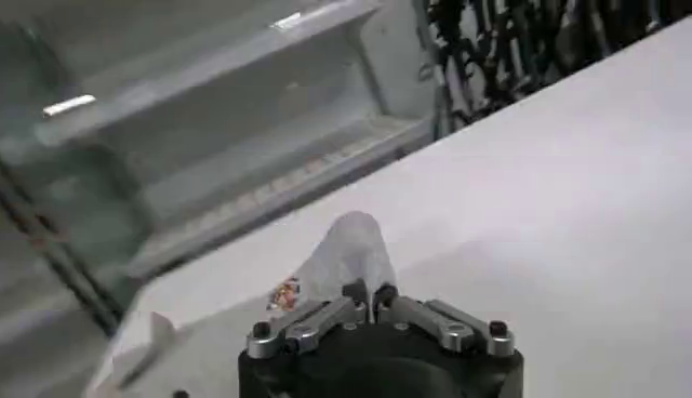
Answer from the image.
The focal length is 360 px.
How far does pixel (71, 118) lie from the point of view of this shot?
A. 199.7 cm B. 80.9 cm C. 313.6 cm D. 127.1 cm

B

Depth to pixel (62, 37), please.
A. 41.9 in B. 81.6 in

A

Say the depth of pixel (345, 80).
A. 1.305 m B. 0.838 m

A

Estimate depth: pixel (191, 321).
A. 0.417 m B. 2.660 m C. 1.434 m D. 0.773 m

A

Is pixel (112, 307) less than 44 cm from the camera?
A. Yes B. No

B

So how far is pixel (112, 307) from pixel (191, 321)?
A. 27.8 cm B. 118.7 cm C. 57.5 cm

C

